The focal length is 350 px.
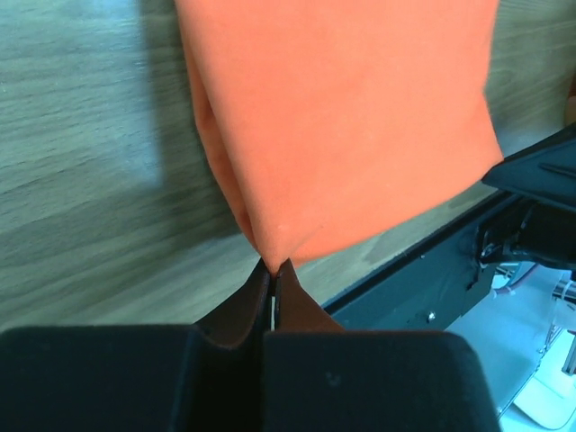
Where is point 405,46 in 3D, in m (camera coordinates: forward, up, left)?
(0.189, 0.094, -0.062)

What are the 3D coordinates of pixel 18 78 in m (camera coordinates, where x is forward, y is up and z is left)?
(0.109, 0.044, 0.085)

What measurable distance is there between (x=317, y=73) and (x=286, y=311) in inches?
4.44

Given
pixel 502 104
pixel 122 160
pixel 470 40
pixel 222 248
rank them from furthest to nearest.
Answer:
1. pixel 502 104
2. pixel 470 40
3. pixel 222 248
4. pixel 122 160

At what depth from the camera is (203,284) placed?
177mm

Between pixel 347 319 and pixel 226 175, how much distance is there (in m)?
0.167

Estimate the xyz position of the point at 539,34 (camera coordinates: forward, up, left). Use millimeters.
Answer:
(310, 165, -222)

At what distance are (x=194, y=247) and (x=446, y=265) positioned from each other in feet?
0.873

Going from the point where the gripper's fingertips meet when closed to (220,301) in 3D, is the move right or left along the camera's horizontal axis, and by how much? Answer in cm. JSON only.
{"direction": "left", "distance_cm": 3.1}

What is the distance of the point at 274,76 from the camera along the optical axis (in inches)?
5.62

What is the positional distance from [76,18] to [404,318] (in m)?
0.313

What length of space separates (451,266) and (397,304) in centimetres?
8.4

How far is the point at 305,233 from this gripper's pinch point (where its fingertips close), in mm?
19

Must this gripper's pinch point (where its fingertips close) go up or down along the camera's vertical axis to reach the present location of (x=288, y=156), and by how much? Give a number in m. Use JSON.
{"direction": "up", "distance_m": 0.046}

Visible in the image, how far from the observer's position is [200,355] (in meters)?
0.040

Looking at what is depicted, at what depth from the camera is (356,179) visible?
0.179m

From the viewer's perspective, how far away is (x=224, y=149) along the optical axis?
0.465ft

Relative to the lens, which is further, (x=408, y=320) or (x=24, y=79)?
(x=408, y=320)

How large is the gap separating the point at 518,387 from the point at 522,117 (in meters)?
0.696

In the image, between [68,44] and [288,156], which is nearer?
[68,44]

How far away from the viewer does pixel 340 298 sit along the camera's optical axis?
25.9 cm

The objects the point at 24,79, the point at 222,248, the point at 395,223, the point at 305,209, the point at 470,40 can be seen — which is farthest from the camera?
the point at 470,40

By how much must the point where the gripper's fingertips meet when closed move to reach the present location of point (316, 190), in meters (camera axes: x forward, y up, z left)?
(0.012, 0.032, -0.018)

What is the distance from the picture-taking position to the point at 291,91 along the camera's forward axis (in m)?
0.149

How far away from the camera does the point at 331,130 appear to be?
0.546 feet

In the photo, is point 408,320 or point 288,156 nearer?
point 288,156

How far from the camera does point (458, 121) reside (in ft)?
0.749
